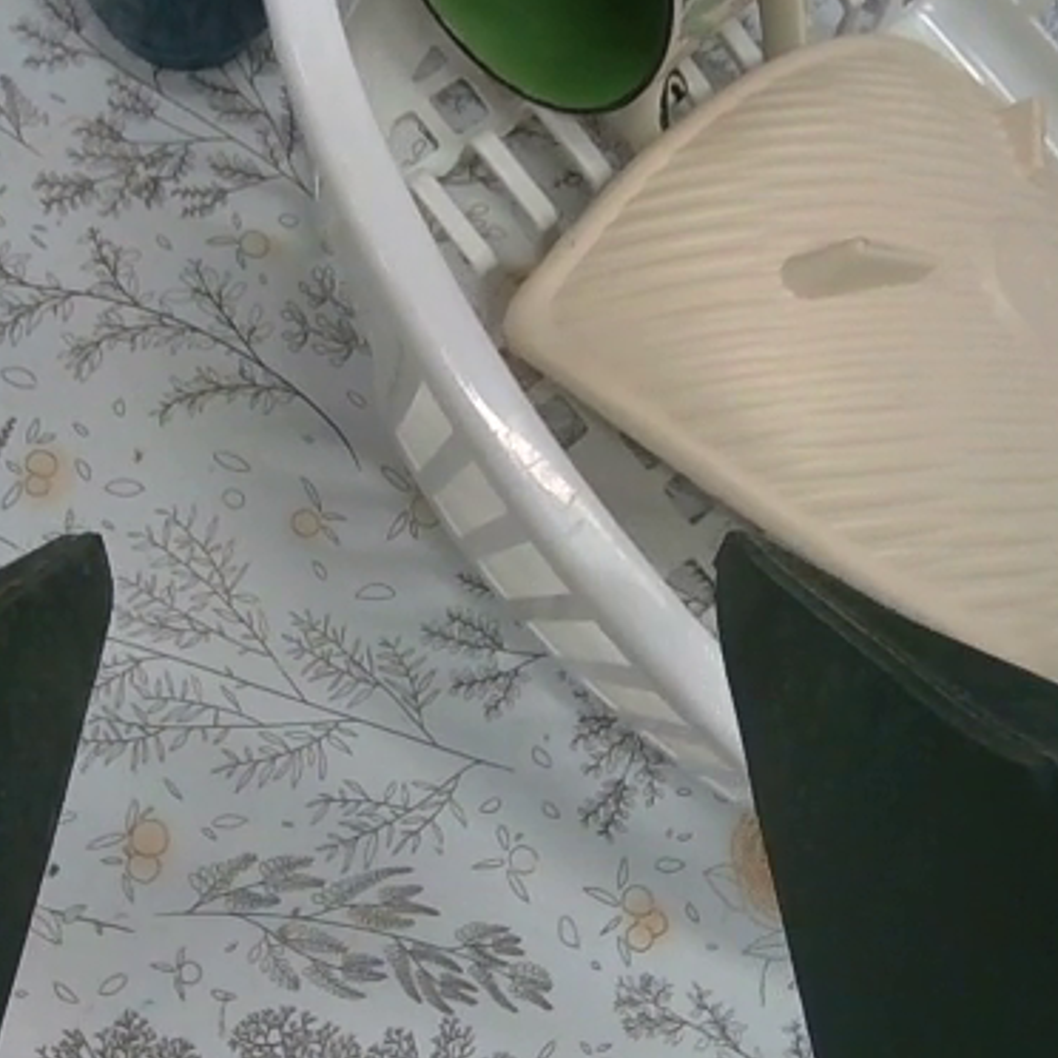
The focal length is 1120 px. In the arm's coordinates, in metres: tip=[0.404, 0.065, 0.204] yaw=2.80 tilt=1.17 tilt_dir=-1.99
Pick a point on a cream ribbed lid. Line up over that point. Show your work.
Cream ribbed lid: pixel (874, 376)
Spot straight below the gripper: (294, 662)
Offset right in the picture ≈ 0.137 m
Offset up in the picture ≈ 0.067 m
Picture right, in the arm's axes = (cos(yaw), sin(yaw)) = (cos(2.80), sin(2.80)) = (-0.942, 0.335)
Picture up, in the arm's axes = (-sin(yaw), cos(yaw)) = (-0.335, -0.942)
Move = offset right × picture right + offset up × picture up = 0.137 × (-0.942, 0.335) + 0.067 × (-0.335, -0.942) = (-0.151, -0.017) m
Goal = tip + move = (0.404, 0.065) + (-0.151, -0.017) = (0.253, 0.048) m
Length of the move = √((-0.151)² + (-0.017)²) = 0.152 m
Already lined up (within 0.02 m)? 0.152 ≥ 0.02, so no
